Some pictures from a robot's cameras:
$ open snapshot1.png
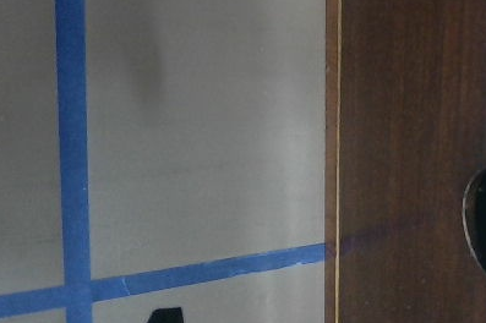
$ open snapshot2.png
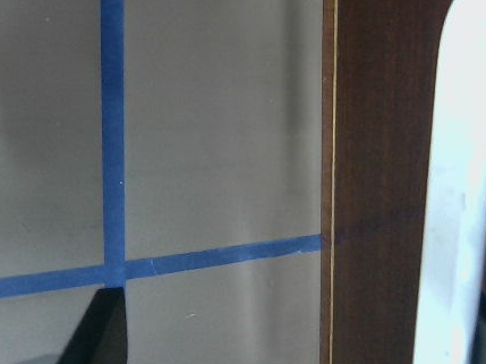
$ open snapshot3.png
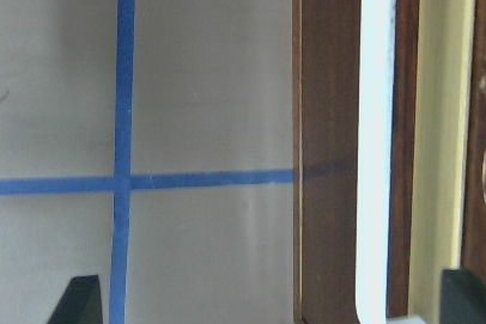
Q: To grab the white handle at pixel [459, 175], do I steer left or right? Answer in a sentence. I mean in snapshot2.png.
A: The white handle at pixel [459, 175] is positioned to the gripper's right.
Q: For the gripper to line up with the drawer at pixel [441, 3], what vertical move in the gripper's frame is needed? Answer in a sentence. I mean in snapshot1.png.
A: In the tool frame, the up-or-down offset from the tool line to the drawer at pixel [441, 3] is 9 centimeters up.
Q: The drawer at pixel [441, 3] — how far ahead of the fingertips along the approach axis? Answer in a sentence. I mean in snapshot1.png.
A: The along-axis distance from the fingertips to the drawer at pixel [441, 3] works out to 4 centimeters.
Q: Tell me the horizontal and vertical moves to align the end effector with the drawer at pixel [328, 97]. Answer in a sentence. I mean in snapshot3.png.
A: For a straight-on approach to the drawer at pixel [328, 97], shift the end effector 5 centimeters right and 3 centimeters up.
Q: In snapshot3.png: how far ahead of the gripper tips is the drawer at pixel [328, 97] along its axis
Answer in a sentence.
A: Along the gripper's pointing direction, the drawer at pixel [328, 97] lies ahead of the fingertips by 16 centimeters.
